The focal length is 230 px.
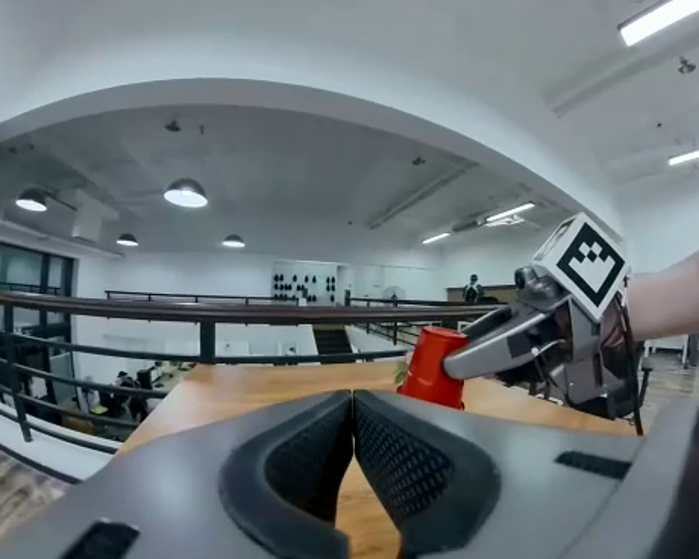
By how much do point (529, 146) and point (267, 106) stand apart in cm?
222.0

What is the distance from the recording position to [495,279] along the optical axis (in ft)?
16.252

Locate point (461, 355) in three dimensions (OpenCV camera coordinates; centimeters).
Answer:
(10.1, 6.9, 18.9)

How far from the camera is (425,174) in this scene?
3956mm

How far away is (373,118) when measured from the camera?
1201 mm

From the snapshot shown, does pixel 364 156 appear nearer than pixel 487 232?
Yes

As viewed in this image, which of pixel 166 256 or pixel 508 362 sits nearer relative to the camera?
pixel 508 362

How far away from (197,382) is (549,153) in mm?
3278

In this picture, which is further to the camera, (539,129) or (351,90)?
(539,129)

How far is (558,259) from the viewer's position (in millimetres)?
149

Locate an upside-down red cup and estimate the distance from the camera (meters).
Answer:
(438, 364), 0.210 meters

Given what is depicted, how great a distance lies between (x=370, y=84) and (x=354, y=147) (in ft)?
7.869

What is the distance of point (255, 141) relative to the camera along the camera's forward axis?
304.1cm

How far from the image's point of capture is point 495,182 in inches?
148.96

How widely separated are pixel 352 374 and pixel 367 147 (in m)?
3.510

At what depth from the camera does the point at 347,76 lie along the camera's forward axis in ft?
3.479

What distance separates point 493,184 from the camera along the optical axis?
3837 mm

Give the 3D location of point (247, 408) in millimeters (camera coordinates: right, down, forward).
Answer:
(-245, 311, 485)
